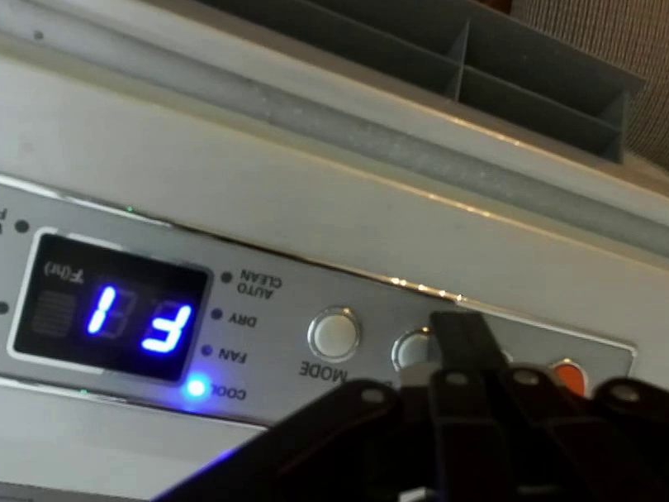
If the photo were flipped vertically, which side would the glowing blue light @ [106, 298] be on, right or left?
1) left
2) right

1

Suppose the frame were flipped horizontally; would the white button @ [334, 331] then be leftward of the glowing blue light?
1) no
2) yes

2

